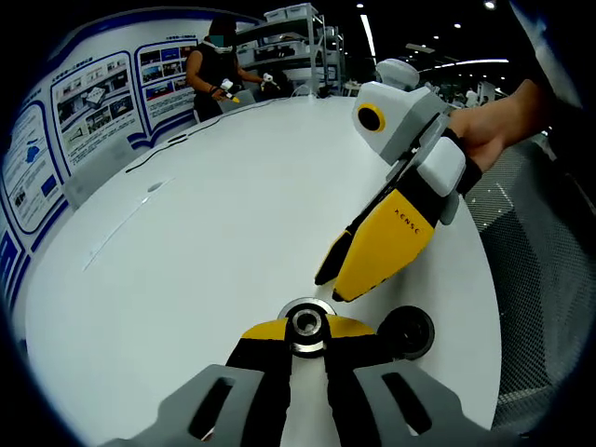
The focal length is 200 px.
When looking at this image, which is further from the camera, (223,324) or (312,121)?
(312,121)

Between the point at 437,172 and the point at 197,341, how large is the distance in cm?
19.7

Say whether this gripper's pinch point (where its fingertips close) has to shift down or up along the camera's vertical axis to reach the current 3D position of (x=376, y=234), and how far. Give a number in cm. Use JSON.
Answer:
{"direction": "up", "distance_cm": 5.6}

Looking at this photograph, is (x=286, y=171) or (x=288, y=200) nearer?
(x=288, y=200)

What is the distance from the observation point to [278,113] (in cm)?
78.8

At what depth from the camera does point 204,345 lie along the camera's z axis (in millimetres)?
124

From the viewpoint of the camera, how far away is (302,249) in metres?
0.195

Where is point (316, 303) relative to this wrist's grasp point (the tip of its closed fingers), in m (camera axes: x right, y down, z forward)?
(0.005, -0.006, 0.016)

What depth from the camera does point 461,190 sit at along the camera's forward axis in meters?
0.133

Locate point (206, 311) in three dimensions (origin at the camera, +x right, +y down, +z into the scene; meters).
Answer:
(-0.085, 0.073, 0.147)

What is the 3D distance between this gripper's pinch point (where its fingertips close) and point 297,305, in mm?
17

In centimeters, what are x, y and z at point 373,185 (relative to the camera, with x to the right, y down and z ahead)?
(10.4, -6.3, 27.3)

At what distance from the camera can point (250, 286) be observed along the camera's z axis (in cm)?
16.7

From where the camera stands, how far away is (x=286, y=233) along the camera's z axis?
0.698 feet

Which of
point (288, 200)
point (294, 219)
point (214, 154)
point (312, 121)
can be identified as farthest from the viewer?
point (312, 121)

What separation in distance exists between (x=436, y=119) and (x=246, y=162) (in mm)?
345

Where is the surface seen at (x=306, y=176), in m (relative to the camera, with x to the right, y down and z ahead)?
(0.005, -0.082, 0.302)

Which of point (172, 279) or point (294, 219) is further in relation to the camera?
point (294, 219)

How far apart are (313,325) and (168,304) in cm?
14.3

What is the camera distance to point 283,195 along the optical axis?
26.8 centimetres

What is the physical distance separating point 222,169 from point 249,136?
0.721ft

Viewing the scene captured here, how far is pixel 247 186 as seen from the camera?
0.967 ft

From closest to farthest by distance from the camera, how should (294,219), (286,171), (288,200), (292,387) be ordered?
1. (292,387)
2. (294,219)
3. (288,200)
4. (286,171)

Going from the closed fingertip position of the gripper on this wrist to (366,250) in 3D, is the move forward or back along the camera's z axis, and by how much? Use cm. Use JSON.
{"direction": "back", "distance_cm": 2.8}

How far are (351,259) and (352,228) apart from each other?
0.183 feet

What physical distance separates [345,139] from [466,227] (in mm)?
340

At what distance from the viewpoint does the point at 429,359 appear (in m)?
0.101
